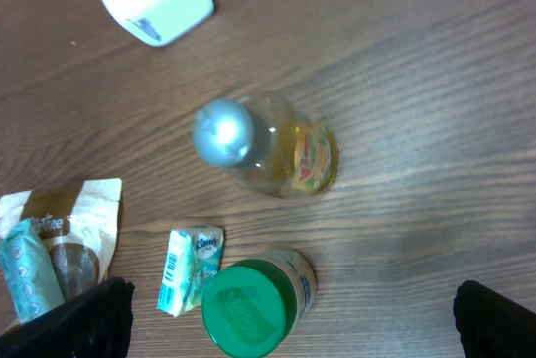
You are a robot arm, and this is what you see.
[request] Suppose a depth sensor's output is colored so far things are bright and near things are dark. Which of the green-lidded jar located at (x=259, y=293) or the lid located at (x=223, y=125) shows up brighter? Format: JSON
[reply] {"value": "the green-lidded jar"}
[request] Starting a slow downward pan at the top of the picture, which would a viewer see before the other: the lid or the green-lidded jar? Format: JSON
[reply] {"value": "the lid"}
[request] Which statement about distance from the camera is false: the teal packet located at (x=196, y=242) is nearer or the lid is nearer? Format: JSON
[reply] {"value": "the teal packet is nearer"}
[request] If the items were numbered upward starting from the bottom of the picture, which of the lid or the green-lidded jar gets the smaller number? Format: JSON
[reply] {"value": "the green-lidded jar"}
